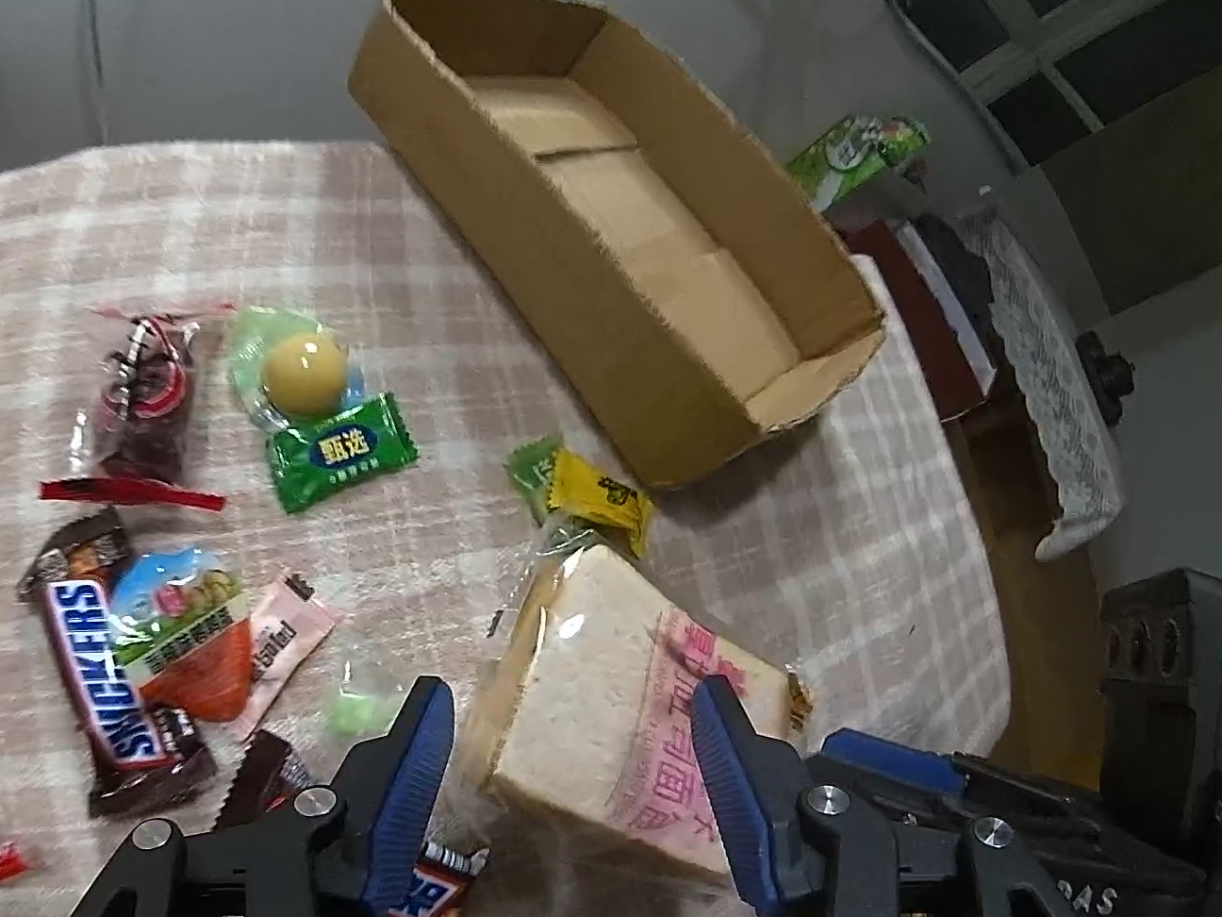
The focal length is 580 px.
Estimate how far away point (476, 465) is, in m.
0.195
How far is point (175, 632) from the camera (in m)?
0.119
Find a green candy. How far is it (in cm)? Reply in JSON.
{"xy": [332, 455], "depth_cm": 16.4}
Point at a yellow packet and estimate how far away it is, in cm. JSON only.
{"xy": [594, 497], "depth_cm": 20.2}
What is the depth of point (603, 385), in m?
0.204
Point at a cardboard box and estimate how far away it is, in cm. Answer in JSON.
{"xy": [652, 241], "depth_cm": 26.9}
